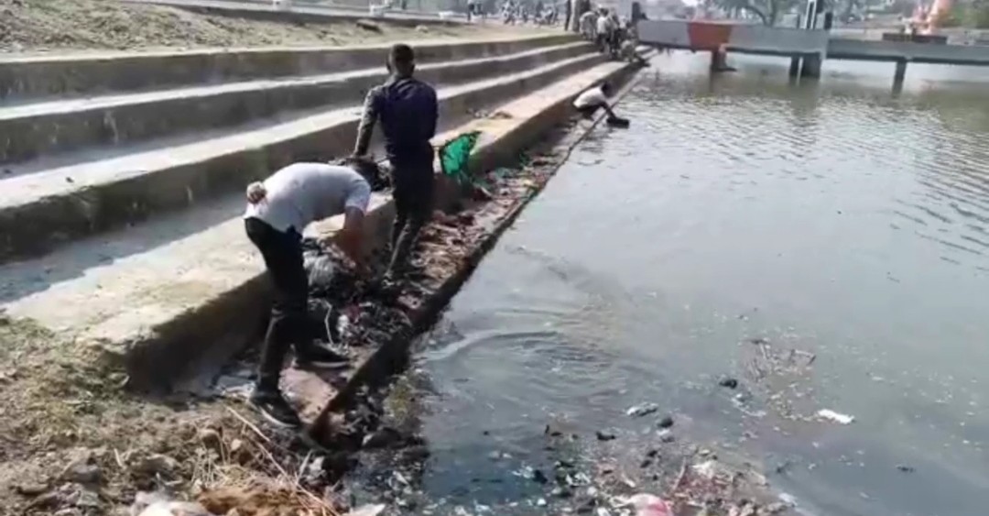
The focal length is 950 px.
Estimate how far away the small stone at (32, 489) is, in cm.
374.2
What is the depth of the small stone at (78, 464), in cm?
396.7
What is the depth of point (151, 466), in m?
4.262
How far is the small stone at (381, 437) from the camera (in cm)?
557.0
